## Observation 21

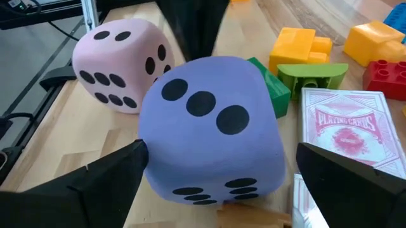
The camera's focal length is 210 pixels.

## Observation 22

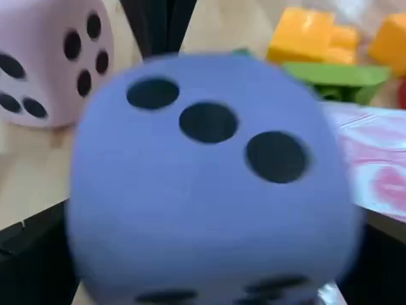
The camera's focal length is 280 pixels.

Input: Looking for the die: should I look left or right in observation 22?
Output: Left
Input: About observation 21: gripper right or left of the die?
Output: Right
